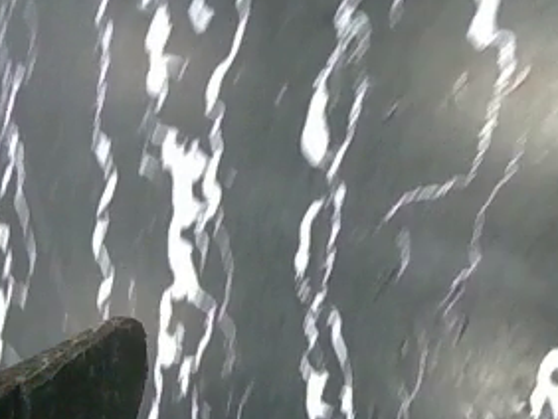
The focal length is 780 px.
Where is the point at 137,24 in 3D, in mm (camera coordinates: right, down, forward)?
(-53, -71, 319)

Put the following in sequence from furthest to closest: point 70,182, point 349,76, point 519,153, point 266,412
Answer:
point 70,182, point 266,412, point 349,76, point 519,153

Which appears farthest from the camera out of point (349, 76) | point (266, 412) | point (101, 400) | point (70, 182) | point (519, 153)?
point (70, 182)

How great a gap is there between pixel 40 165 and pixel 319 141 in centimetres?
12.5

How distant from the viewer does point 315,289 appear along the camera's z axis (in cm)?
29.4

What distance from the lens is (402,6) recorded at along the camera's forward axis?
273 millimetres

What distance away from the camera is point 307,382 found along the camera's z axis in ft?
0.976

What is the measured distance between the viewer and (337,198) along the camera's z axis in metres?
0.287

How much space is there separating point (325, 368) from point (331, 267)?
3.9 cm

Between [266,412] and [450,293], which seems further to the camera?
[266,412]

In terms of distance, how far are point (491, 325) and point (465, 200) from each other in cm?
4.5

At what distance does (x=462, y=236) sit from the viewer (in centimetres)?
26.8

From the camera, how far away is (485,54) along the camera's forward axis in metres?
0.261

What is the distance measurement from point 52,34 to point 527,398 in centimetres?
23.5

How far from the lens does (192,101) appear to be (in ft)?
1.019

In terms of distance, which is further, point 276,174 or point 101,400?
point 276,174

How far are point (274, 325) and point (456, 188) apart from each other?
8.9cm

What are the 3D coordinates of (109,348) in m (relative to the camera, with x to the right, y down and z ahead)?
(-0.028, 0.023, 0.135)

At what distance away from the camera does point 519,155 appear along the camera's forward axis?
0.846ft

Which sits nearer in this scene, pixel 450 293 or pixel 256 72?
pixel 450 293

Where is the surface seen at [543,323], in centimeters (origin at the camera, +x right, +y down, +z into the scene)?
(9.1, 3.9, 25.8)

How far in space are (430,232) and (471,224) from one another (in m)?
0.015

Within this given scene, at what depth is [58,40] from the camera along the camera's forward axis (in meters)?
0.335
